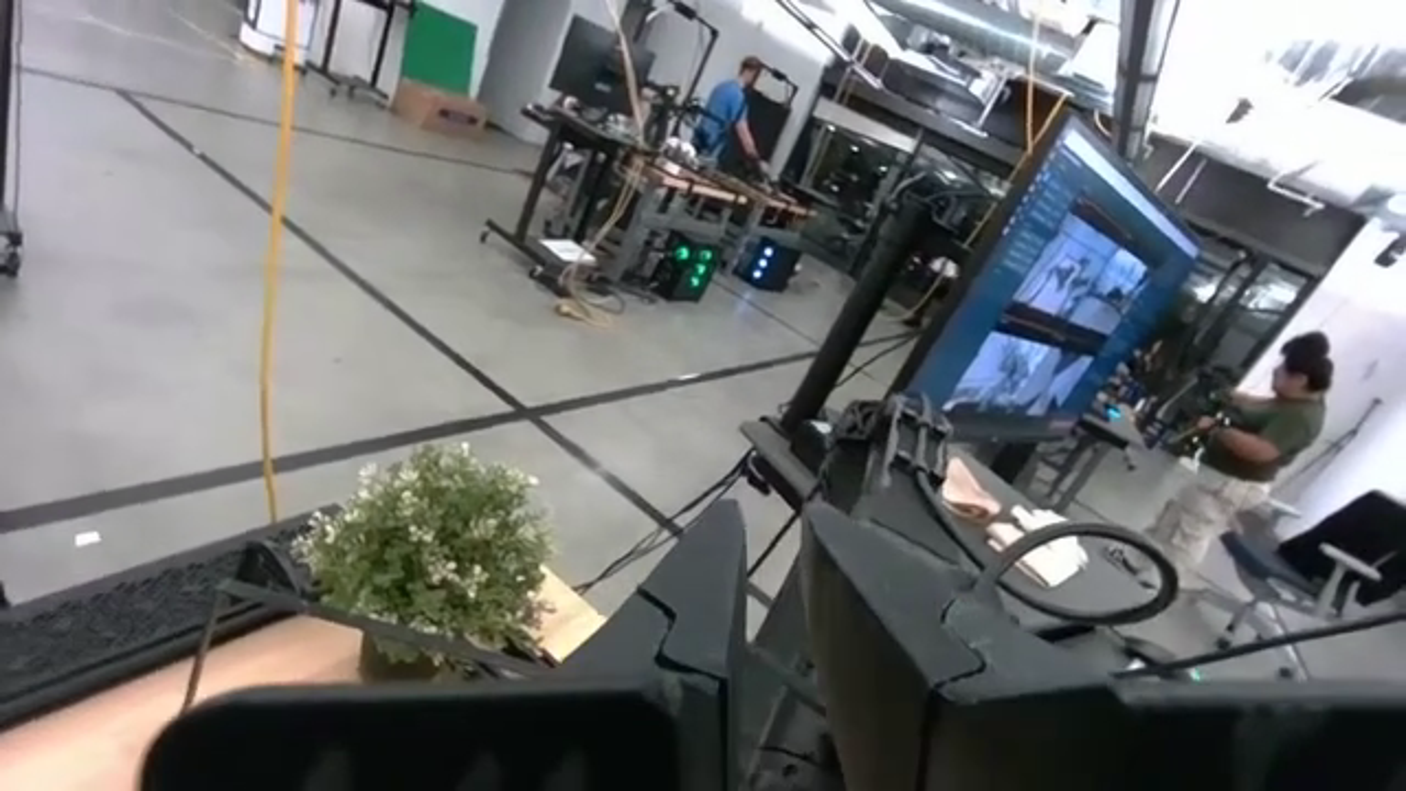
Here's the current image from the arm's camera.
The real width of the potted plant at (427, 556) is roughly 0.16 m.
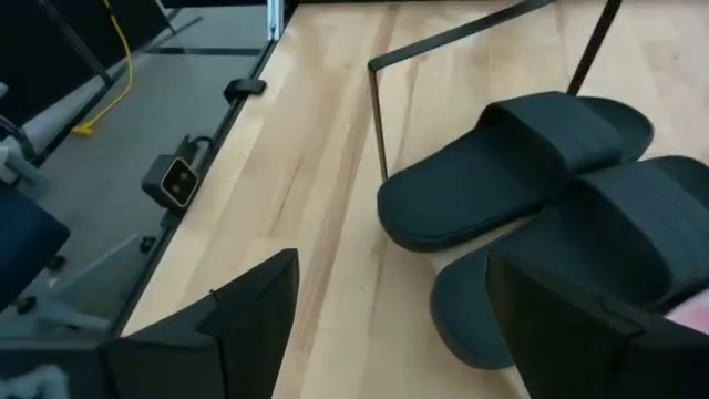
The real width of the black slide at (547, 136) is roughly 0.09 m.
